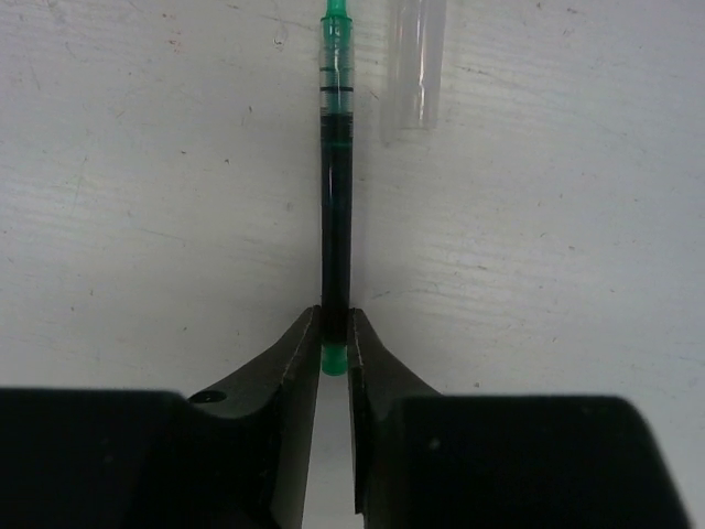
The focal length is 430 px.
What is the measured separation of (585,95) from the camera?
0.412 feet

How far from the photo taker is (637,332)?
0.489 ft

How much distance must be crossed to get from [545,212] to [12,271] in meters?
0.182

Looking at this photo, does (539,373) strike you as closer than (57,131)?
No

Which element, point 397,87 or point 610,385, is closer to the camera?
point 397,87

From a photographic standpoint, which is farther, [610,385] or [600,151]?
[610,385]

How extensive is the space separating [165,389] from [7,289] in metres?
0.066

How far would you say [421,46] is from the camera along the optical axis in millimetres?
123

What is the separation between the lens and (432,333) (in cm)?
15.2

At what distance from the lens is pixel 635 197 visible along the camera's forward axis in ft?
0.442

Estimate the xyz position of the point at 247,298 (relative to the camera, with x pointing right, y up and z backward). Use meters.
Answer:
(-0.037, -0.009, -0.150)

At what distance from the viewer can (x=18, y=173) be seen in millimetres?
139

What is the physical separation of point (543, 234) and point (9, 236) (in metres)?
0.179

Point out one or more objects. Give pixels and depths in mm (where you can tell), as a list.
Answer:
- grip (334, 331): 147 mm
- clear pen cap (414, 66)
- green-tipped pen (334, 198): 132 mm

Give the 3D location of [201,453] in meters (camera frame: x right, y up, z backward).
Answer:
(-0.016, -0.020, -0.047)

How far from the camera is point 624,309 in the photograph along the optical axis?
0.481 ft

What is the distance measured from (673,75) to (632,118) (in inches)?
0.58

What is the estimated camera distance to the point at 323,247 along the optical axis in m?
0.140
